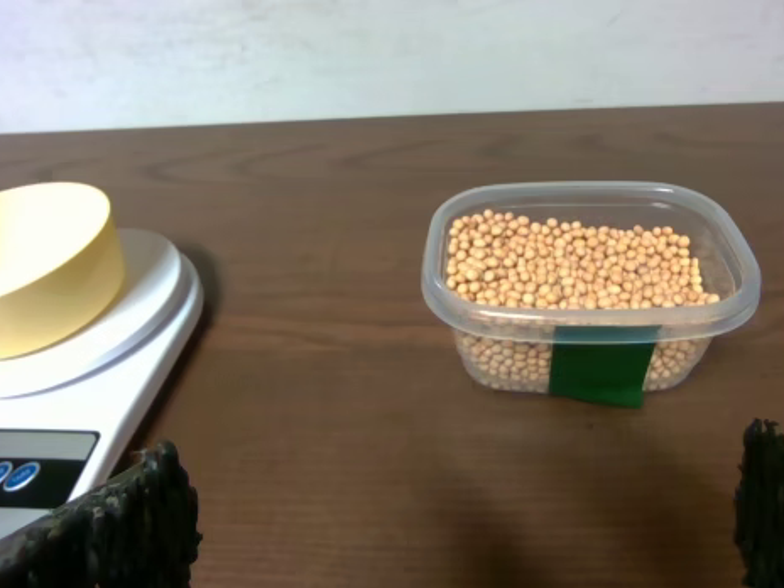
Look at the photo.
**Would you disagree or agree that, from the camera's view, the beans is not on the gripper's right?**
disagree

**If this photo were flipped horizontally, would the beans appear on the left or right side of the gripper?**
left

